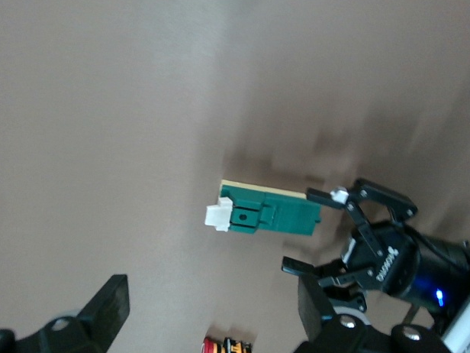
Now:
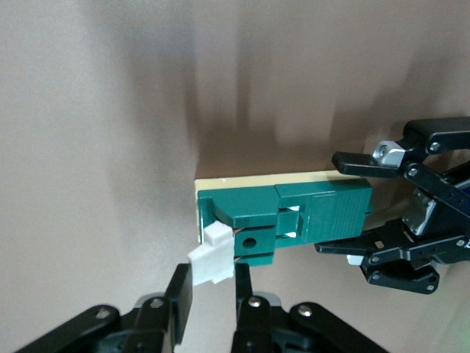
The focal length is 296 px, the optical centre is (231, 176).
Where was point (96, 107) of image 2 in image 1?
[182, 129]
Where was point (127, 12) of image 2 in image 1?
[211, 89]
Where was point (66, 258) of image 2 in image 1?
[139, 208]
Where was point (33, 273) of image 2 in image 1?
[118, 212]
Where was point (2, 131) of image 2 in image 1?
[134, 130]
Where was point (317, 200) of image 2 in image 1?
[286, 204]
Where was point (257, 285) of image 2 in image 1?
[244, 260]
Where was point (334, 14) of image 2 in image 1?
[313, 109]
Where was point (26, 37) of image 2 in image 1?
[162, 91]
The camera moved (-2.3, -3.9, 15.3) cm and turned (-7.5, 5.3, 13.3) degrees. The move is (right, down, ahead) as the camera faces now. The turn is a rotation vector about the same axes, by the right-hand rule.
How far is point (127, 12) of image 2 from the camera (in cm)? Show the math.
In image 1: (211, 89)
Lens distortion: small
Without the rotation = (211, 89) rotated by (7.5, -5.3, -13.3) degrees = (156, 55)
Parallax in y = 55 - 12 = 43 px
Pixels from centre = 55 - 176 = -121 px
Depth = (focal length * move down - pixels from centre * move ahead) / parallax = (296 * (-3.9) - (-121) * 15.3) / 43 = (-1154.4 - (-1851.3)) / 43 = 696.9 / 43 = 16.2 cm
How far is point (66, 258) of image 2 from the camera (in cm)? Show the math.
In image 1: (139, 208)
Lens distortion: small
Without the rotation = (139, 208) rotated by (7.5, -5.3, -13.3) degrees = (115, 194)
Parallax in y = 194 - 258 = -64 px
Pixels from centre = 194 - 176 = 18 px
Depth = (focal length * move down - pixels from centre * move ahead) / parallax = (296 * (-3.9) - 18 * 15.3) / (-64) = (-1154.4 - 275.4) / (-64) = -1429.8 / (-64) = 22.3 cm
